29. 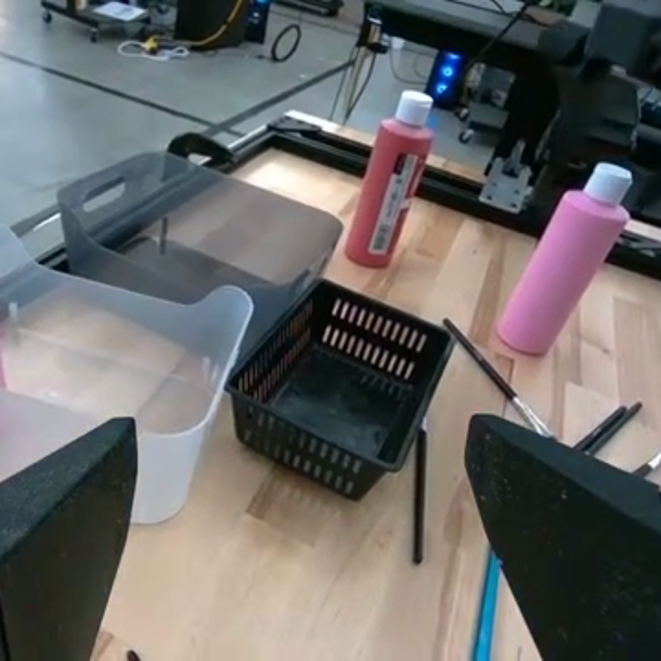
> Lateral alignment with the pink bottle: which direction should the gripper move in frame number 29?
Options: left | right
right
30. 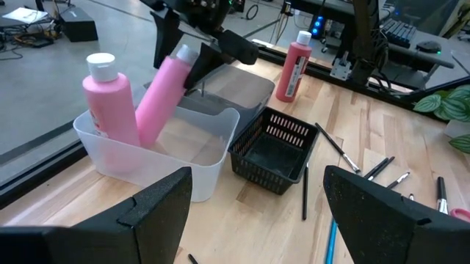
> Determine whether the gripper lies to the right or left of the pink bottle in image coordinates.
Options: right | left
right
